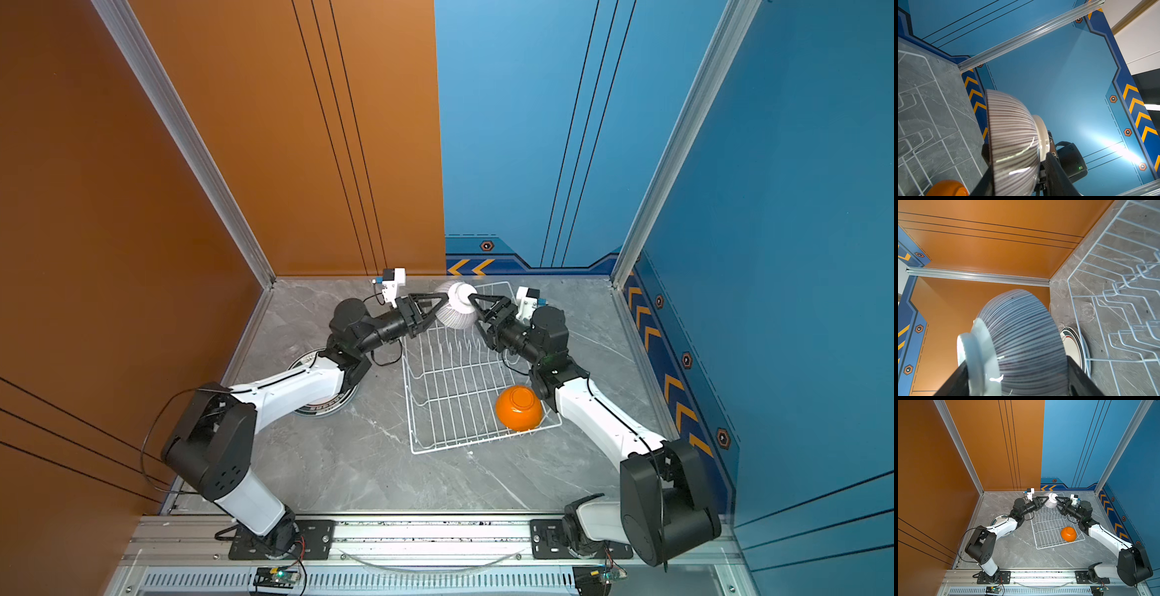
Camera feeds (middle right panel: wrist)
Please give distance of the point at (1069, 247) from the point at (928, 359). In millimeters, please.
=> 927 millimeters
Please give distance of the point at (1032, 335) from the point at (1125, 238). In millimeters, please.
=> 360 millimeters
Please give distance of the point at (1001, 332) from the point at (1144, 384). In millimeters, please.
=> 348 millimeters
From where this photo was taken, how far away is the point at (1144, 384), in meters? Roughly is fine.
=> 0.28 meters
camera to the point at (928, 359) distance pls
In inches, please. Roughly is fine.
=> 25 inches
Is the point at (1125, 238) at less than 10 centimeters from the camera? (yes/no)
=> No
